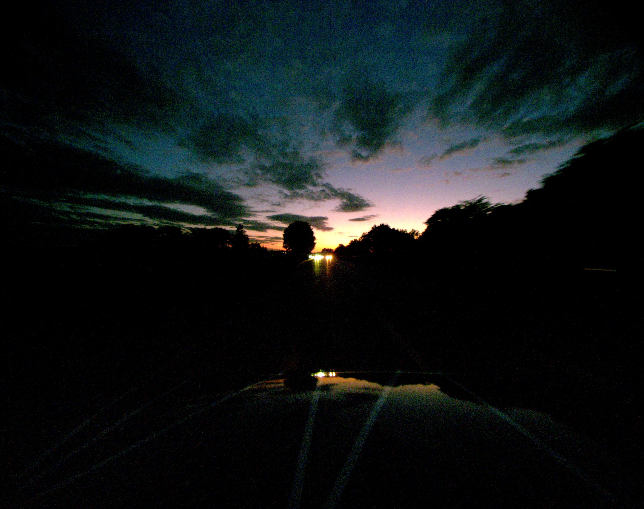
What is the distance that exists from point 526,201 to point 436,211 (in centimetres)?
1441

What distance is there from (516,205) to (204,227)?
7556 centimetres

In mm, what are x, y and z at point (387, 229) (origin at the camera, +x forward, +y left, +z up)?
(73283, -20844, 8903)

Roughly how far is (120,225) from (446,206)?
78644mm

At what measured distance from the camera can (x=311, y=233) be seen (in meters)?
71.1

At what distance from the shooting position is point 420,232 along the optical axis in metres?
79.9

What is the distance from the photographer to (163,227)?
64551 millimetres

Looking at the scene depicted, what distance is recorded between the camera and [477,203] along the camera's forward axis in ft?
96.2

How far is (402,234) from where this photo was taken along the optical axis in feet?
192

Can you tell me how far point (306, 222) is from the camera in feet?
232

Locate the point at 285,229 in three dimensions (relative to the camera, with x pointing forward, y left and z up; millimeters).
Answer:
(67698, 11429, 8117)

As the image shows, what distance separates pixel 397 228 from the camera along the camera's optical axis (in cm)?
6385

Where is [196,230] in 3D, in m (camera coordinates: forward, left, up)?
(68.22, 38.13, 8.11)

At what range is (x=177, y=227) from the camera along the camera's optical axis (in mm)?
68073

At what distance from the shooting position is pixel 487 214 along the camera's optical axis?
31654 mm
